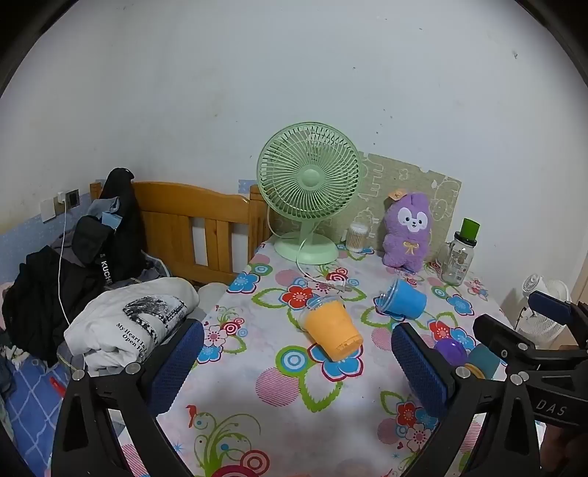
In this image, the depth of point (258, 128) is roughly 586 mm.
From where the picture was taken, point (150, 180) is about 714 mm away.
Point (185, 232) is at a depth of 749 mm.
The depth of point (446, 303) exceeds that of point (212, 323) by 111 mm.
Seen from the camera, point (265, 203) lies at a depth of 638 mm.
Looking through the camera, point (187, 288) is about 609 mm away.
